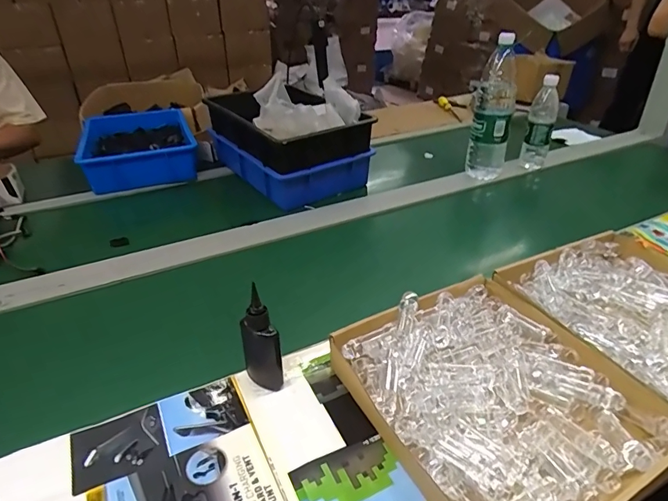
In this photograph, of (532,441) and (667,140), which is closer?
(532,441)

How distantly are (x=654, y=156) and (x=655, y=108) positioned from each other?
0.155 m

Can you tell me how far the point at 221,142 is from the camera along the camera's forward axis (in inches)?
43.70

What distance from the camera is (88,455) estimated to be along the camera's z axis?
1.532 feet

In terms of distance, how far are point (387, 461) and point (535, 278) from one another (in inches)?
14.33

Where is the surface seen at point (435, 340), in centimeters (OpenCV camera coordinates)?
(12.7, 11.3, 54.8)

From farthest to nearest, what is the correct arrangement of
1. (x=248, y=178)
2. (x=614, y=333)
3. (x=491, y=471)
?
(x=248, y=178), (x=614, y=333), (x=491, y=471)

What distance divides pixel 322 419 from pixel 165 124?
3.706 feet

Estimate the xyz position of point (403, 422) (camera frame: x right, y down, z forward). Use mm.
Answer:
(73, 180, 458)

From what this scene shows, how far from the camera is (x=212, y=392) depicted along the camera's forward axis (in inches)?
21.29

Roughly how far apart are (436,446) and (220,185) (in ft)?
2.892

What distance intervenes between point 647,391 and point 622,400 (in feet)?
0.100

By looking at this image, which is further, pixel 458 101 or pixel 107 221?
pixel 458 101

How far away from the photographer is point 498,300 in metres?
0.623

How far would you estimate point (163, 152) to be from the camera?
102.7cm

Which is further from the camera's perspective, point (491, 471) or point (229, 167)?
point (229, 167)

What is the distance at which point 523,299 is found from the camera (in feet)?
2.033

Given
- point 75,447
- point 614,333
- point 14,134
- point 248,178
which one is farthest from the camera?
point 14,134

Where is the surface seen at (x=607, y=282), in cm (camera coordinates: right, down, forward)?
(41.3, 4.8, 66.0)

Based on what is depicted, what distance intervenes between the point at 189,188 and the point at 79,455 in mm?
766

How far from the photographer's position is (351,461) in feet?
1.520

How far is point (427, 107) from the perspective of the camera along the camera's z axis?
63.98 inches

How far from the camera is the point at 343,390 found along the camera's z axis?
21.41 inches
